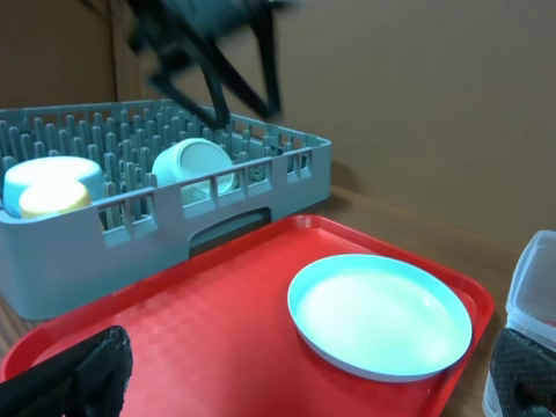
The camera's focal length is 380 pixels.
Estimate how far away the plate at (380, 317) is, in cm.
36.4
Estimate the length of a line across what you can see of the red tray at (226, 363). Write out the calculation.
Physical size ≈ 41.3 cm
Edge pixels: (65, 316), (490, 316)
Apparent size = 490 − 65 = 425 px
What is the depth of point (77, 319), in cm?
33.5
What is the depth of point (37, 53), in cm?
80.5
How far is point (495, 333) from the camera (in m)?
0.385
